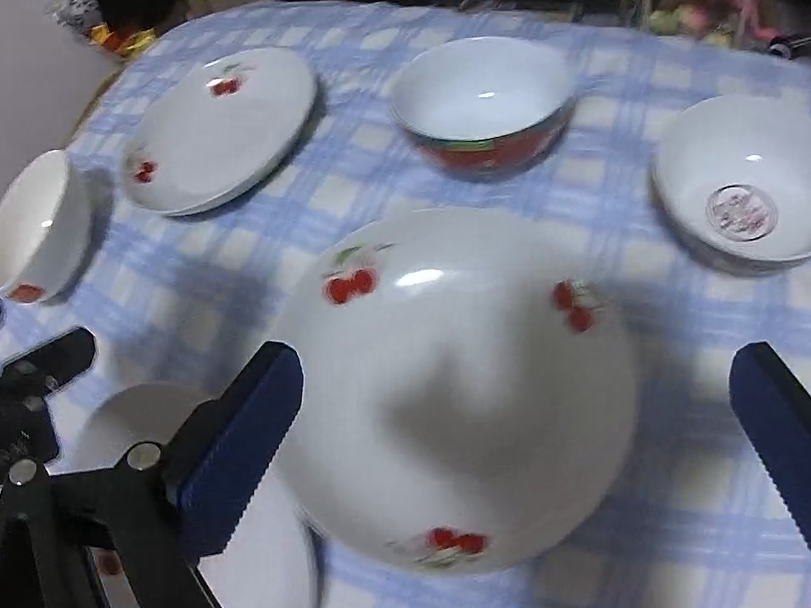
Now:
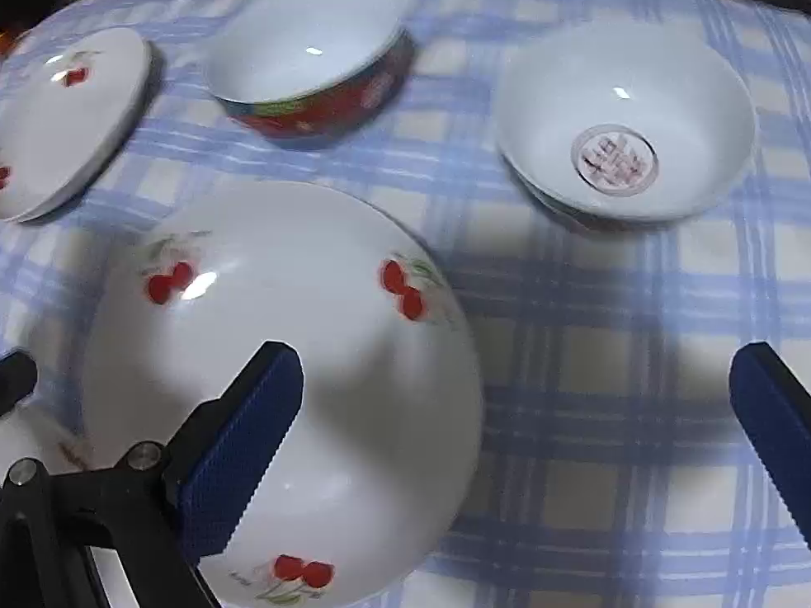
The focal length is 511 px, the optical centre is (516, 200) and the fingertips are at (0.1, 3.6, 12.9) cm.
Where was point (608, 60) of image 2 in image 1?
[739, 128]
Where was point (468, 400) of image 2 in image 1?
[623, 401]
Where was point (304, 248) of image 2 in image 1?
[481, 267]
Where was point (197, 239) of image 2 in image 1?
[382, 251]
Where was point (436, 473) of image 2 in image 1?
[591, 459]
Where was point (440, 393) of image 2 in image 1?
[596, 394]
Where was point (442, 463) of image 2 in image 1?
[598, 449]
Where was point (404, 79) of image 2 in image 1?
[566, 129]
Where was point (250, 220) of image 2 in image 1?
[438, 239]
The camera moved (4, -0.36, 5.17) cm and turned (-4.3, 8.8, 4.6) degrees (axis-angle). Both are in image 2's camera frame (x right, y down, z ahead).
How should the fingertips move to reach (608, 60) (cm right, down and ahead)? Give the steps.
In image 1: (739, 128)
Lens distortion: too large to triangulate
Depth ≈ 24.7 cm
Right of the camera ≈ 4.6 cm
Down from the camera ≈ -7.0 cm
Offset = (right, down, depth) − fingertips = (4.6, -7.0, 24.7) − (0.1, 3.6, 12.9) = (4.5, -10.6, 11.8) cm
Would the fingertips close on that exact spot? no
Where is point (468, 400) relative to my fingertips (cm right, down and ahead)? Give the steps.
In image 1: (623, 401)
Lens distortion: too large to triangulate
Depth ≈ 18.0 cm
Right of the camera ≈ -1.8 cm
Down from the camera ≈ 7.5 cm
Offset = (right, down, depth) − fingertips = (-1.8, 7.5, 18.0) − (0.1, 3.6, 12.9) = (-1.9, 3.9, 5.1) cm
Would the fingertips close on that exact spot? no
